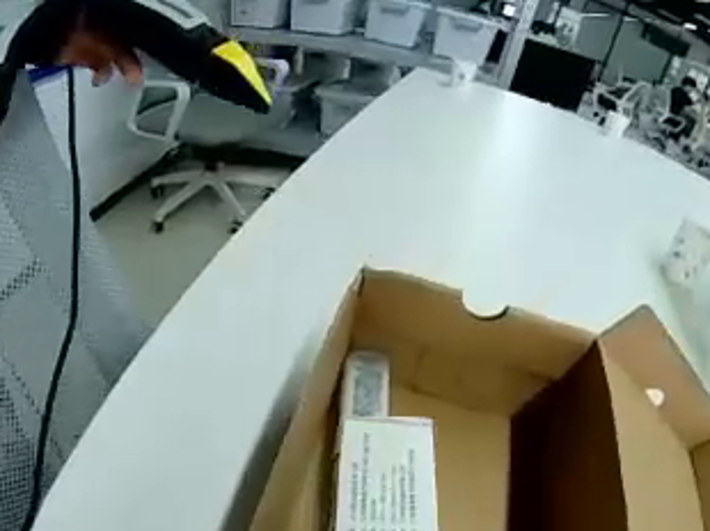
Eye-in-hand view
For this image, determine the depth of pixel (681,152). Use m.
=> about 4.752m
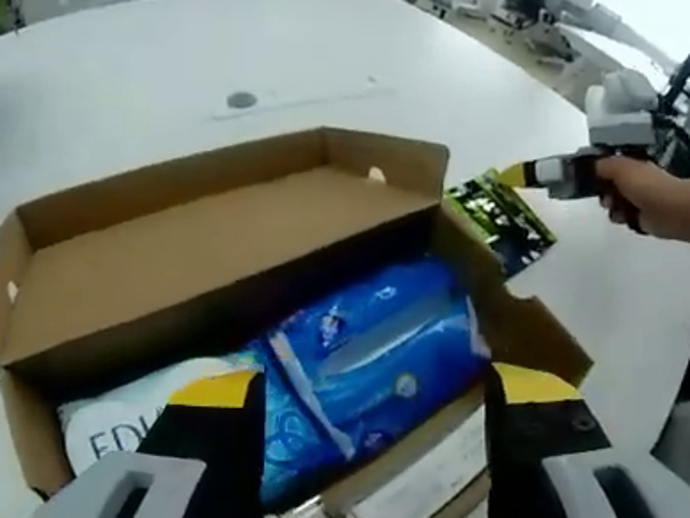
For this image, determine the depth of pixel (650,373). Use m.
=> about 0.287m
